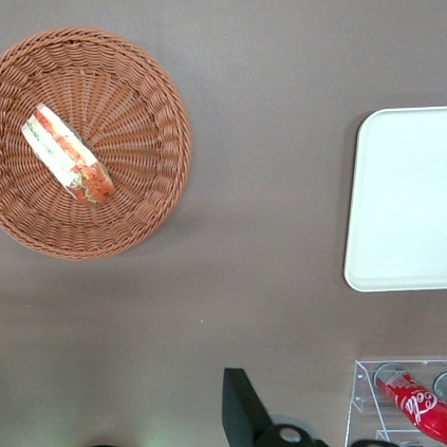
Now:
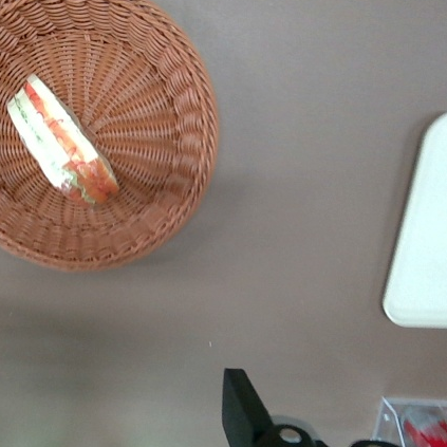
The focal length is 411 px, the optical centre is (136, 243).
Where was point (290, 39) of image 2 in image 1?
[242, 63]
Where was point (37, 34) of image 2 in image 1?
[43, 72]
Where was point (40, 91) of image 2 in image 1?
[48, 115]
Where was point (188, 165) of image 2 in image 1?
[169, 167]
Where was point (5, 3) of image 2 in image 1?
[18, 50]
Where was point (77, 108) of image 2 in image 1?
[77, 127]
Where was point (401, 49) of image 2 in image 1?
[330, 65]
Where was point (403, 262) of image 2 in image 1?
[356, 237]
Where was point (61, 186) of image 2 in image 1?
[70, 185]
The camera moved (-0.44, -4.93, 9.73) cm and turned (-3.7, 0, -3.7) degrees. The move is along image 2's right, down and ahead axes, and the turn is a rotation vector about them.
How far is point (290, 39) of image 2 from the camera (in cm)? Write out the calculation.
Match in image 1: (242, 63)
Lens distortion: small
Corrected for the turn = (242, 63) rotated by (3.7, 0, 3.7) degrees = (258, 38)
Shift in x = 258 − 290 = -32 px
Pixels from centre = 258 − 136 = 122 px
Depth = (focal length × move right − pixels from centre × move ahead) ÷ shift = (411 × (-0.44) − 122 × 9.73) ÷ (-32) = (-180.84 − 1187.06) ÷ (-32) = -1367.9 ÷ (-32) = 42.7 cm
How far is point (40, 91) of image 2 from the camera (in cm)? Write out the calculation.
Match in image 1: (48, 115)
Lens distortion: small
Corrected for the turn = (48, 115) rotated by (3.7, 0, 3.7) degrees = (55, 80)
Shift in x = 55 − 40 = 15 px
Pixels from centre = 55 − 136 = -81 px
Depth = (focal length × move right − pixels from centre × move ahead) ÷ shift = (411 × (-0.44) − (-81) × 9.73) ÷ 15 = (-180.84 − (-788.13)) ÷ 15 = 607.29 ÷ 15 = 40.5 cm
